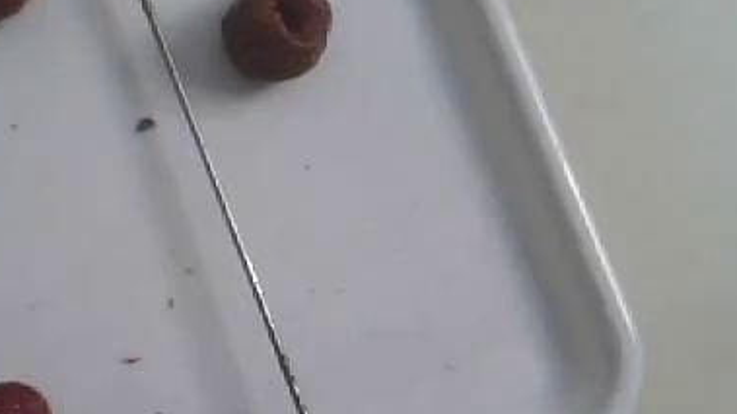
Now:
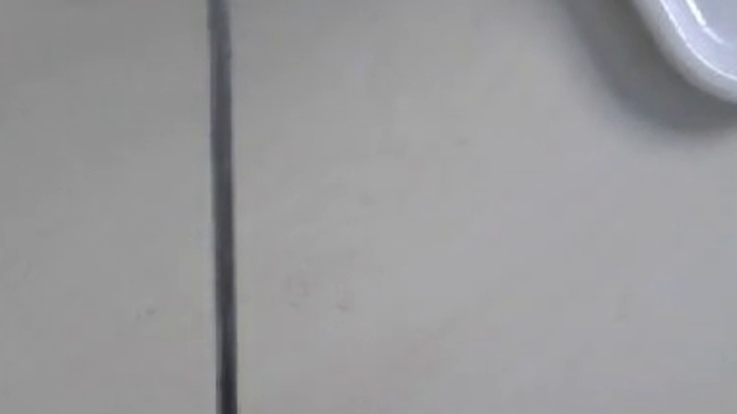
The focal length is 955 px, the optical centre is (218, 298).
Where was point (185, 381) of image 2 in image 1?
out of view
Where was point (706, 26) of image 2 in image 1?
out of view
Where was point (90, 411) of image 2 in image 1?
out of view
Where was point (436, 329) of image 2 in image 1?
out of view
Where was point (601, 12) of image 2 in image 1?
out of view
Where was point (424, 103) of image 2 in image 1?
out of view
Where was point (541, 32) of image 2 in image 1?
out of view
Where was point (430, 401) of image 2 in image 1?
out of view
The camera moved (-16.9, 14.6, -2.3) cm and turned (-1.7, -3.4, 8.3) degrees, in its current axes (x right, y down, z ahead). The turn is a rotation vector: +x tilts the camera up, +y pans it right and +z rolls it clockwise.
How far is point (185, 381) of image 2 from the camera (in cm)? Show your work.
Same point in image 1: out of view, so can't triangulate
Estimated depth ≈ 27.2 cm
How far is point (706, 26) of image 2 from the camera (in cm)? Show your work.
Same point in image 1: out of view, so can't triangulate
Estimated depth ≈ 27.3 cm
